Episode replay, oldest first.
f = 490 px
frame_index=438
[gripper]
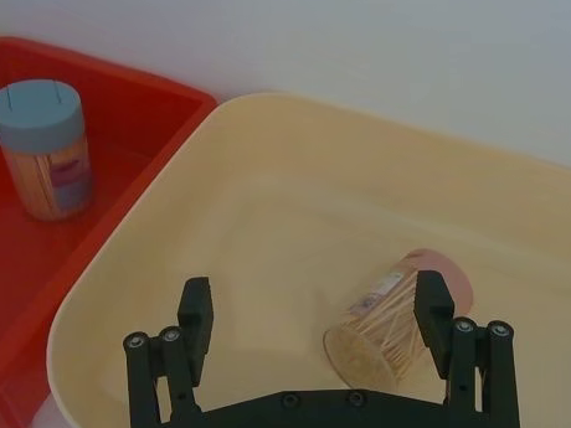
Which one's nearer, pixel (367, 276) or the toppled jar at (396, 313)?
the toppled jar at (396, 313)
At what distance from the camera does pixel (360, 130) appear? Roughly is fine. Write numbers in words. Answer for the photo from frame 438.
thirty-three centimetres
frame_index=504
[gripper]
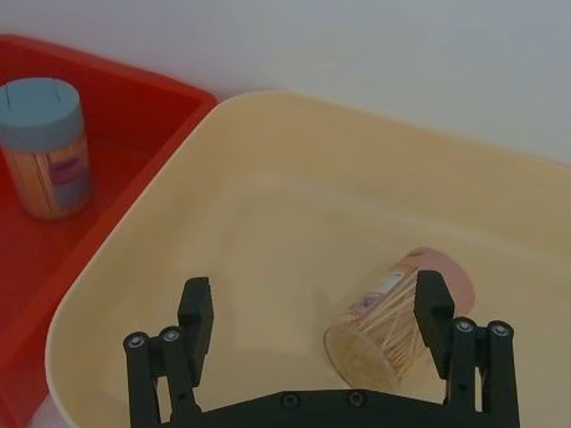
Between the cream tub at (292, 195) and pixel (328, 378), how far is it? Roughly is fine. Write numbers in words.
thirteen centimetres
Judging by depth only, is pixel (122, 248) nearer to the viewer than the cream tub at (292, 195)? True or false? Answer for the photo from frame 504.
true
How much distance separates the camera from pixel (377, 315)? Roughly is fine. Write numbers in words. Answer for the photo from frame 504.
twenty-four centimetres
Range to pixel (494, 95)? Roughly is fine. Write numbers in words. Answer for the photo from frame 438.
thirty centimetres
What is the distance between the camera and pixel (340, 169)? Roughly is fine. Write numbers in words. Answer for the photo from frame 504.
thirty-five centimetres
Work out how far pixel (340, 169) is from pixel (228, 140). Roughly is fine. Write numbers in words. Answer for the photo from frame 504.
eight centimetres
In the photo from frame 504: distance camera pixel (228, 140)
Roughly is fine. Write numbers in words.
thirty-two centimetres
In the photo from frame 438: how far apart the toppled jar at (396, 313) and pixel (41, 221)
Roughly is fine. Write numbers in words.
twenty-two centimetres
